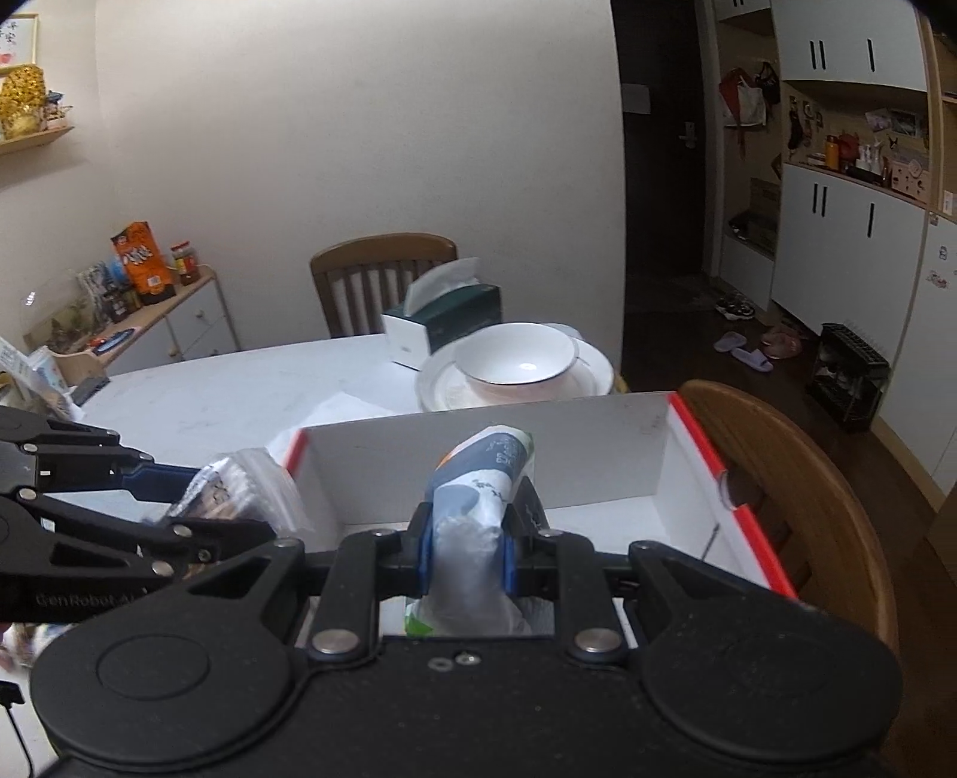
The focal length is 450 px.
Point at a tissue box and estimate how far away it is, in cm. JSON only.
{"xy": [466, 309], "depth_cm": 56.7}
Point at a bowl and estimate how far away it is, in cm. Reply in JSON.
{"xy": [500, 355], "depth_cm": 44.7}
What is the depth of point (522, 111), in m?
1.00
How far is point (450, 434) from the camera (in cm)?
32.0
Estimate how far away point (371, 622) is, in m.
0.06
